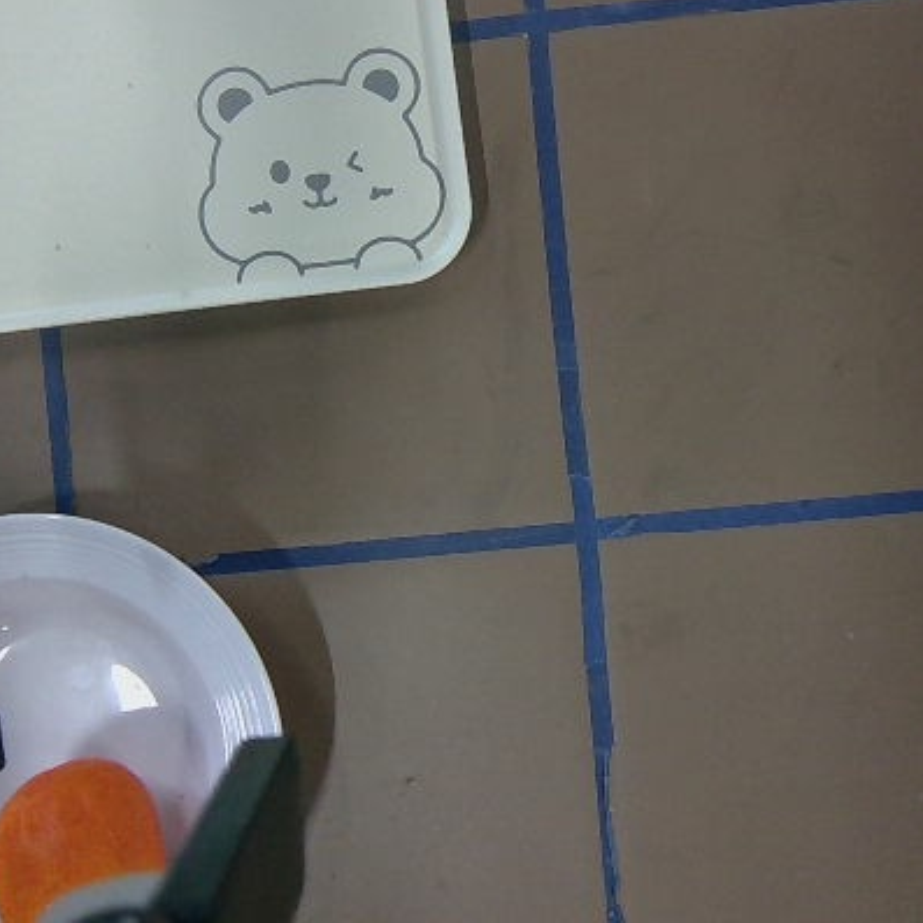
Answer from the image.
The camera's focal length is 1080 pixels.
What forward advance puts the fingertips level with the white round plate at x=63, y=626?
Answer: 33.2 cm
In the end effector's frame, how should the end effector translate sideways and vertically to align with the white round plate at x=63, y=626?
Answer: 23.5 cm to the left / 10.1 cm down
